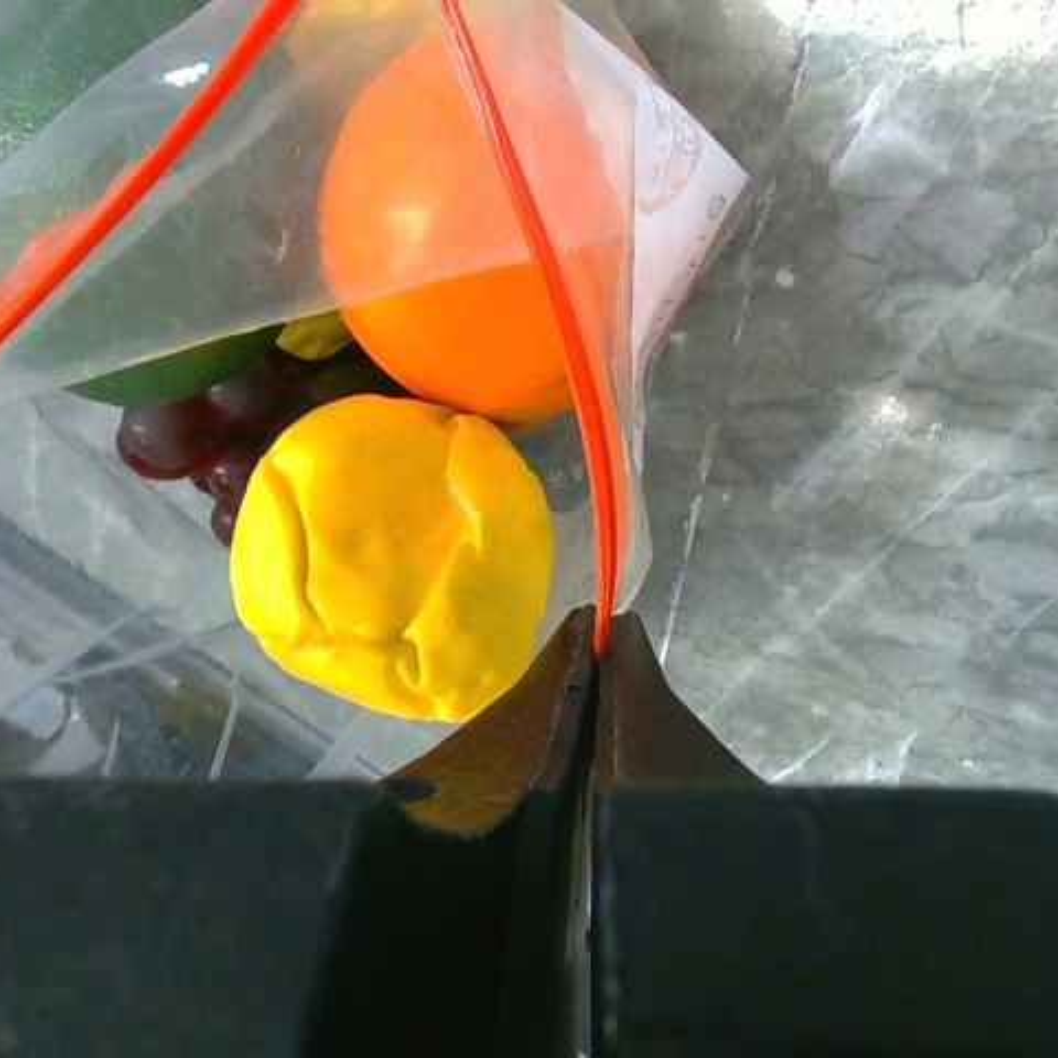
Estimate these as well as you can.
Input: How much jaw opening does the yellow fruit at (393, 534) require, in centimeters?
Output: 5.9
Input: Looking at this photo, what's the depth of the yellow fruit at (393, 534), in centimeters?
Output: 15.5
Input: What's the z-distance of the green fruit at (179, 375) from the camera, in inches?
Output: 8.3
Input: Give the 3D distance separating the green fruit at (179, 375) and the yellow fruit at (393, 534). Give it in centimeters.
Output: 9.7
